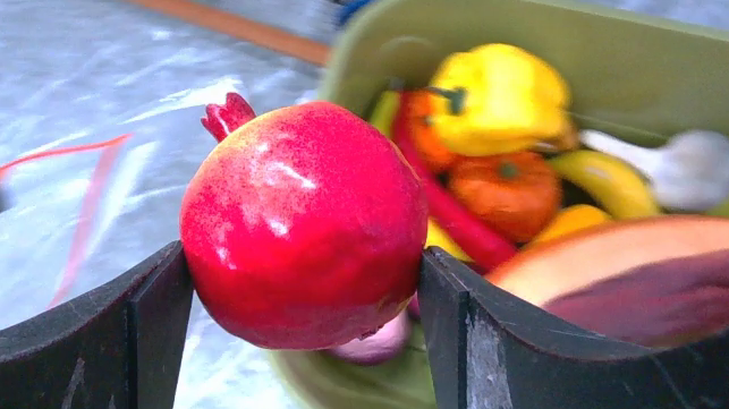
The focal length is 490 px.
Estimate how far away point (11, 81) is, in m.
0.522
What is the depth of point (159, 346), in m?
0.112
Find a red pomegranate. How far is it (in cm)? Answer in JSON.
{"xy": [290, 186], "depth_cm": 11.9}
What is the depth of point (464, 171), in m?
0.372
